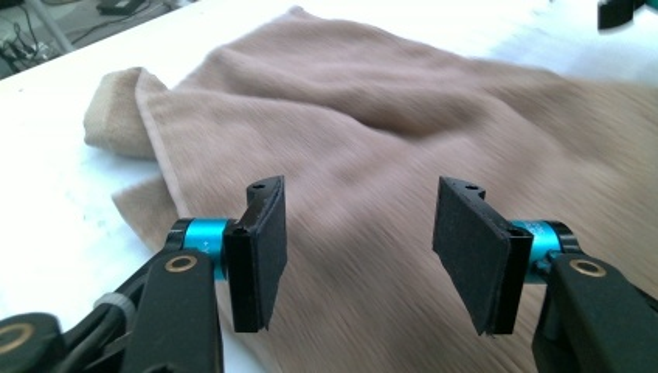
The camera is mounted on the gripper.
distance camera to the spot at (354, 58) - 31.8 centimetres
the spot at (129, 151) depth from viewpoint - 24.4 centimetres
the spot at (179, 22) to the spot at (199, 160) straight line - 24.2 centimetres
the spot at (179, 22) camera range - 38.7 centimetres
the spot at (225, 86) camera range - 29.2 centimetres
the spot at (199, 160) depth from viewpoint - 23.7 centimetres
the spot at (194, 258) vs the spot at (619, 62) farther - the spot at (619, 62)
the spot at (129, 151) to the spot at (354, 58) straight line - 20.8 centimetres
